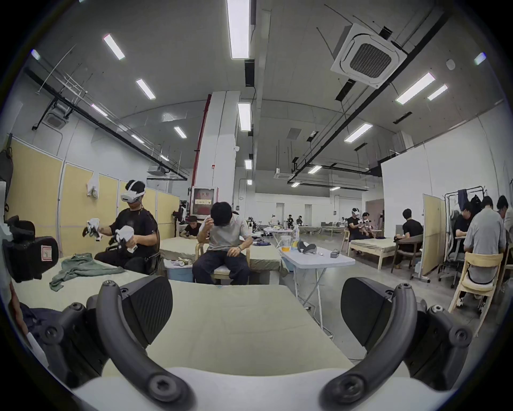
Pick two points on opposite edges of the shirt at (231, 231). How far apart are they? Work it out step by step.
True size: about 47.6 cm
Opposite edges: (209, 245), (246, 223)
Size in the image = sqrt((246 - 209)^2 + (245 - 223)^2) = 43 px
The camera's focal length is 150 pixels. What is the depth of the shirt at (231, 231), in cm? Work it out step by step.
Distance from the camera = focal length * true size / size in the image = 150 * 47.6 / 43 = 166.0 cm
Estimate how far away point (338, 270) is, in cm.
264.3
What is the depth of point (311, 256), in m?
1.017
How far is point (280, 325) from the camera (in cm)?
54.5
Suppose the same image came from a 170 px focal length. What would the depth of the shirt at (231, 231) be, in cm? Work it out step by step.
Distance from the camera = focal length * true size / size in the image = 170 * 47.6 / 43 = 188.2 cm
